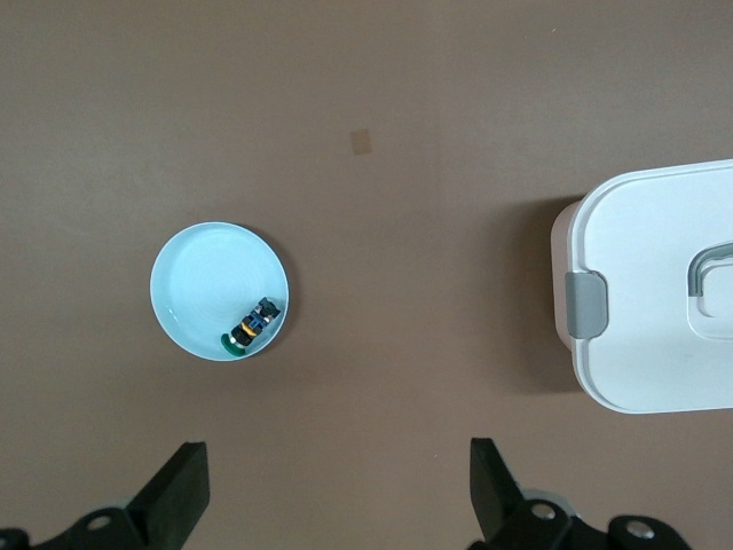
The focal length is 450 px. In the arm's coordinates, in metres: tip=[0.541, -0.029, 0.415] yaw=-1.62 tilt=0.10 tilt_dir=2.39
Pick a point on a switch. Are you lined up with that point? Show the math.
Switch: pixel (251, 328)
Where the gripper would land: (382, 275)
Offset right in the image ~ -0.166 m
Offset up in the image ~ -0.061 m
Image right, in the arm's axes = (cos(yaw), sin(yaw)) = (cos(-1.62), sin(-1.62)) = (-0.049, -0.999)
Image up, in the arm's axes = (-sin(yaw), cos(yaw)) = (0.999, -0.049)
Move = offset right * image right + offset up * image up = -0.166 * (-0.049, -0.999) + (-0.061) * (0.999, -0.049) = (-0.053, 0.169) m
Goal = tip + move = (0.541, -0.029) + (-0.053, 0.169) = (0.488, 0.140) m
Length of the move = sqrt((-0.053)**2 + 0.169**2) = 0.177 m
Lined up (within 0.02 m)? 0.177 >= 0.02, so no
